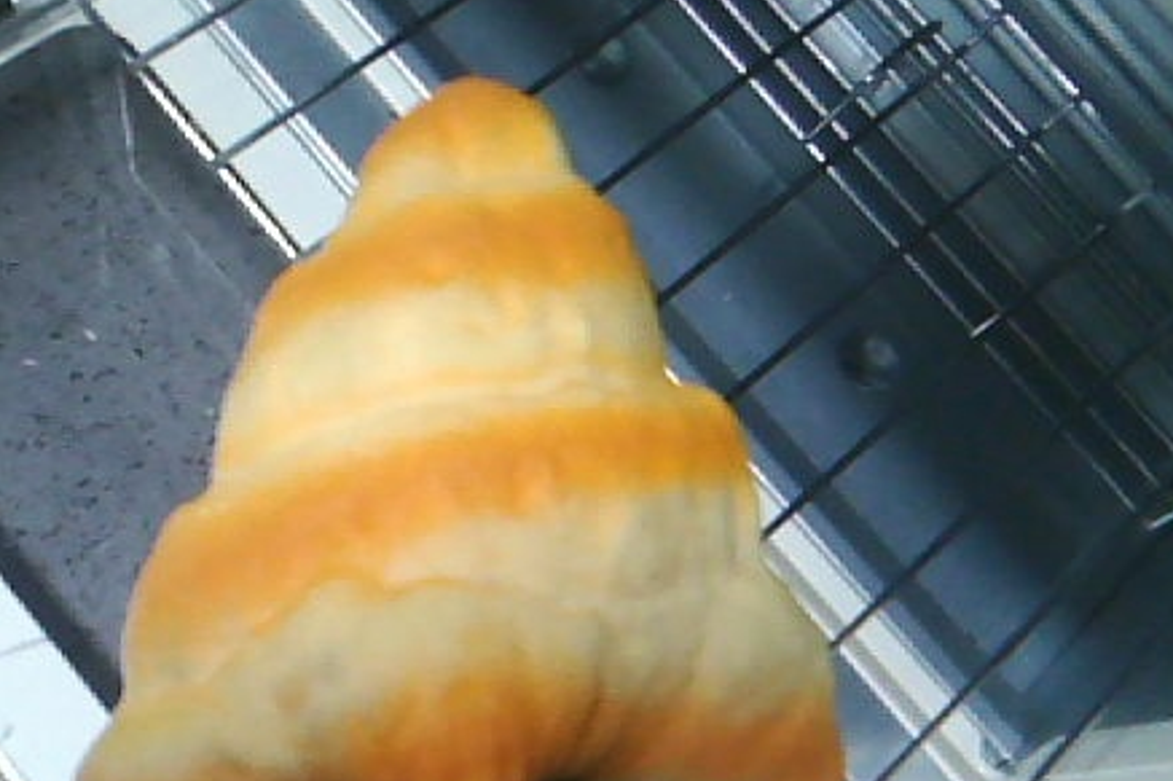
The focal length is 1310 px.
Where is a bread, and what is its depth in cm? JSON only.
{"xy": [465, 578], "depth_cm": 11.2}
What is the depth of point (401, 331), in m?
0.122
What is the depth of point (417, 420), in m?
0.118
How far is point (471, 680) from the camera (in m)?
0.108
